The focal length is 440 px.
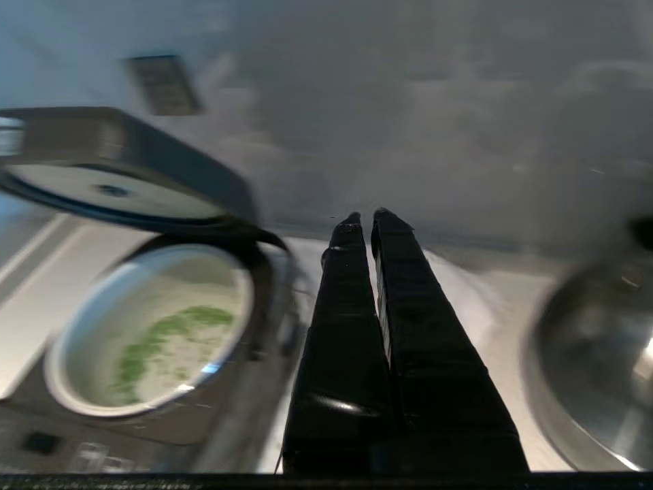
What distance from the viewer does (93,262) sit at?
2.787ft

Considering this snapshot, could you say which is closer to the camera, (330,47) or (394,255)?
(394,255)

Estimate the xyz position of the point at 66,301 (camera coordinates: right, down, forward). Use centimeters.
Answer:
(-46.2, 10.0, 78.7)

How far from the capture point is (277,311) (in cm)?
49.7

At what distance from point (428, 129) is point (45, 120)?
38.9 cm

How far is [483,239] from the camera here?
0.627 metres

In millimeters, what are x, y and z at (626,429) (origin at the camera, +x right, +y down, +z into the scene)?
(323, 199, 457)

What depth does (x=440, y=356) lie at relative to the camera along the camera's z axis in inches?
3.21

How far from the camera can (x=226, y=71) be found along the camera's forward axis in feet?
1.873

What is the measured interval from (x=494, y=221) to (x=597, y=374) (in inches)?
8.86

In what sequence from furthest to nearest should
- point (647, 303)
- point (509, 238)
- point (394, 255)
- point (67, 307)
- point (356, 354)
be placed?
point (67, 307)
point (509, 238)
point (647, 303)
point (394, 255)
point (356, 354)

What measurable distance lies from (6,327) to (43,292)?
3.09 inches

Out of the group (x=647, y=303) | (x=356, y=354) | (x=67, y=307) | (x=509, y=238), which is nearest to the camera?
(x=356, y=354)

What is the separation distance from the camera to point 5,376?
2.293ft

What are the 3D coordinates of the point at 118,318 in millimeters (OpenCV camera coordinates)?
(-274, 98, 583)

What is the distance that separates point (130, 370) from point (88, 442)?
0.200 metres

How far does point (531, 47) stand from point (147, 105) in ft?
1.729

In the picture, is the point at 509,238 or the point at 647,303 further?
the point at 509,238

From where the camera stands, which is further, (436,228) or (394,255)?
(436,228)

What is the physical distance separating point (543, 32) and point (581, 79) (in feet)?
0.204

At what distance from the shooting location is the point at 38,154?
321 mm

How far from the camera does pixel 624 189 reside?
1.608 feet

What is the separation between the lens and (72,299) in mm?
791
